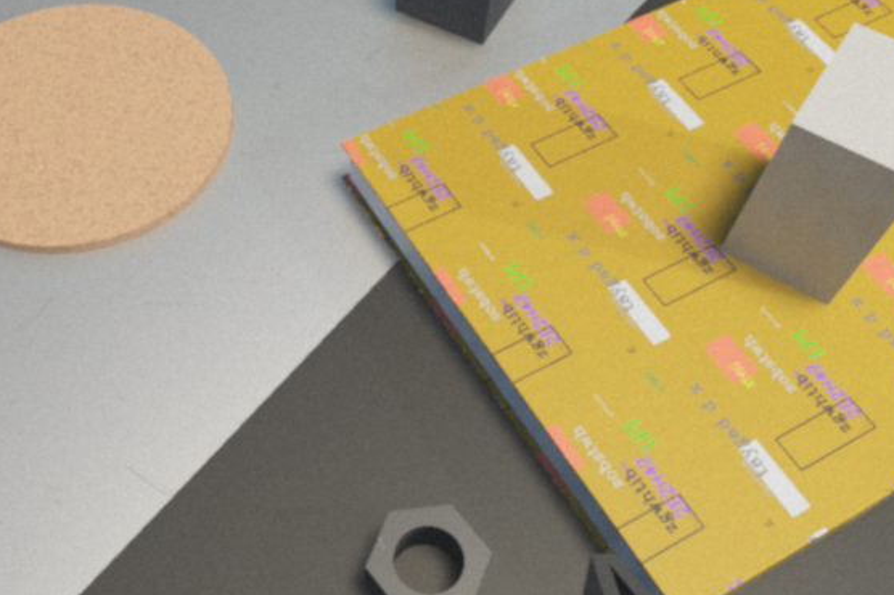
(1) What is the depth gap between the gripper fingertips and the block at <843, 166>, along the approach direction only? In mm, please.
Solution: Roughly 118 millimetres.
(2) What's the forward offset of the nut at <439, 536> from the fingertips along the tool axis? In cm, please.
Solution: Approx. 7.9 centimetres.
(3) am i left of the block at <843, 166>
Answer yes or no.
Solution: Yes
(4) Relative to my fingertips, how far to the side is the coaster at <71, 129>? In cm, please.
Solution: I'd say 7.2 centimetres to the left.
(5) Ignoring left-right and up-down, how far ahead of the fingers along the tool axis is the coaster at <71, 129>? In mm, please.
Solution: Something like 200 millimetres.
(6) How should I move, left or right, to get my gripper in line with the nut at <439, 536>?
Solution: From what I can see, right.
